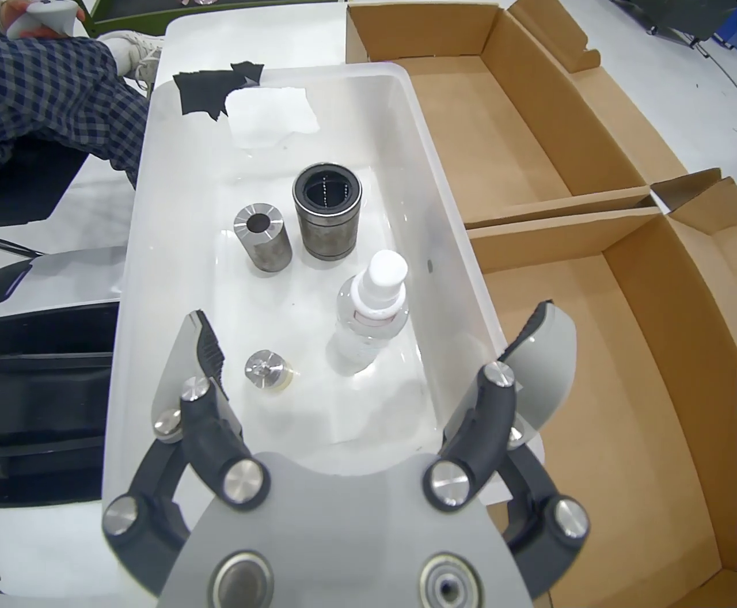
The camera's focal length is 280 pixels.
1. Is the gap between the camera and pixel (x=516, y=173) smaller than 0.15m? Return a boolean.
False
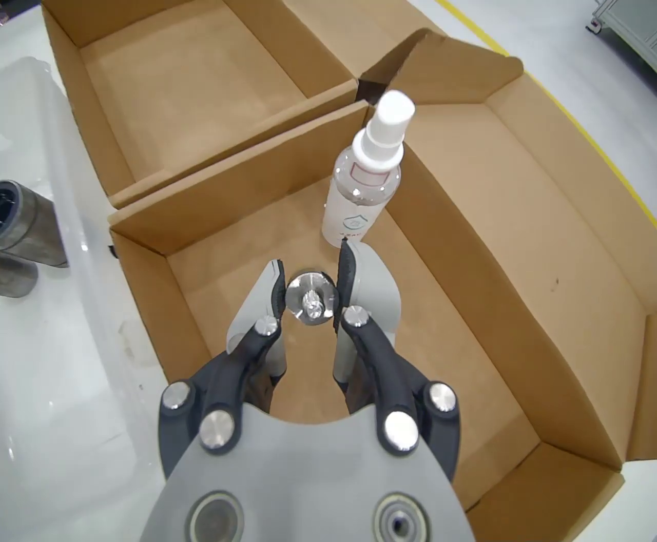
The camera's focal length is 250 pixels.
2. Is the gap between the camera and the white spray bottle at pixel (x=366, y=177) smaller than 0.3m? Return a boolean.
True
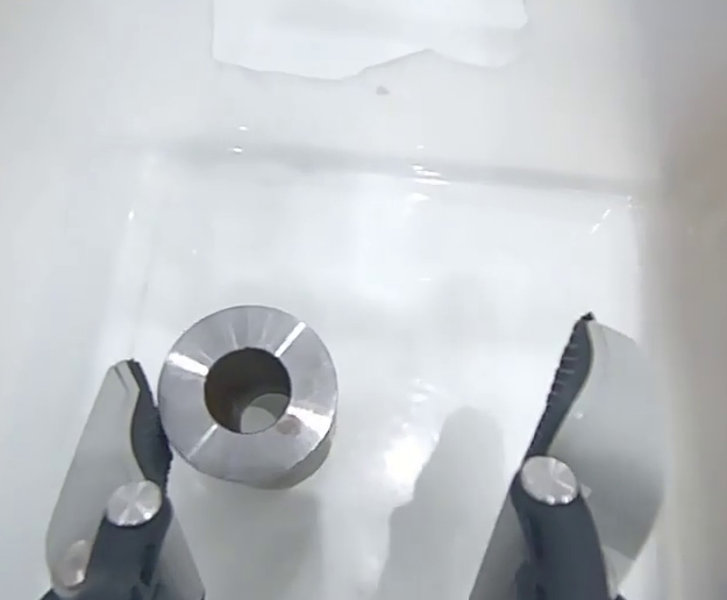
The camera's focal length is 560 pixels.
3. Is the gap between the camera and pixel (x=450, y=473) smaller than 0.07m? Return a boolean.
False
